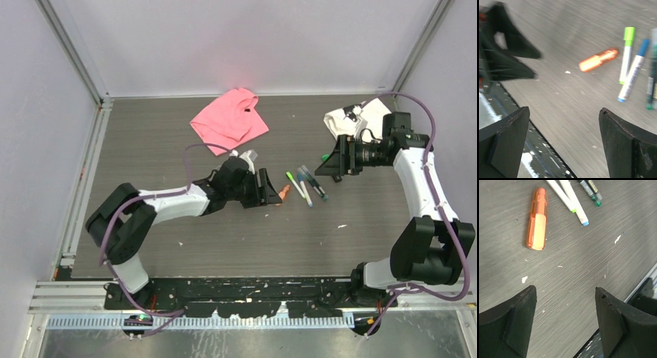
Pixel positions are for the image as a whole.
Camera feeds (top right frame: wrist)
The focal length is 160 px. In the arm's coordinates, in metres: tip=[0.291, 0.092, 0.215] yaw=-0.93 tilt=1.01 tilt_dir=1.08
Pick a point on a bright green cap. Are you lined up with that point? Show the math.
Bright green cap: at (629, 35)
Where the gripper would land, going straight down: (620, 100)
Gap right in the picture ≈ 0.019 m
Gap up in the picture ≈ 0.121 m
Picture right, in the arm's axes = (cos(yaw), sin(yaw)) = (cos(-0.93), sin(-0.93)) = (0.598, -0.802)
Picture up, in the arm's axes = (-sin(yaw), cos(yaw)) = (0.802, 0.598)
Move = gap right · picture right + gap up · picture up = 0.019 · (0.598, -0.802) + 0.121 · (0.802, 0.598) = (0.108, 0.057) m
Target = tip + move = (0.291, 0.092) + (0.108, 0.057) = (0.399, 0.149) m
Length of the move = √(0.108² + 0.057²) = 0.122 m
Lined up (within 0.02 m)? 0.122 ≥ 0.02, so no
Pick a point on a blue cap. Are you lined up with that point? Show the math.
Blue cap: at (643, 46)
Where the gripper would land, going straight down: (620, 100)
Gap right in the picture ≈ 0.044 m
Gap up in the picture ≈ 0.099 m
Picture right, in the arm's axes = (cos(yaw), sin(yaw)) = (cos(-0.93), sin(-0.93)) = (0.598, -0.802)
Picture up, in the arm's axes = (-sin(yaw), cos(yaw)) = (0.802, 0.598)
Move = gap right · picture right + gap up · picture up = 0.044 · (0.598, -0.802) + 0.099 · (0.802, 0.598) = (0.106, 0.024) m
Target = tip + move = (0.291, 0.092) + (0.106, 0.024) = (0.397, 0.116) m
Length of the move = √(0.106² + 0.024²) = 0.109 m
Lined up (within 0.02 m)? 0.109 ≥ 0.02, so no
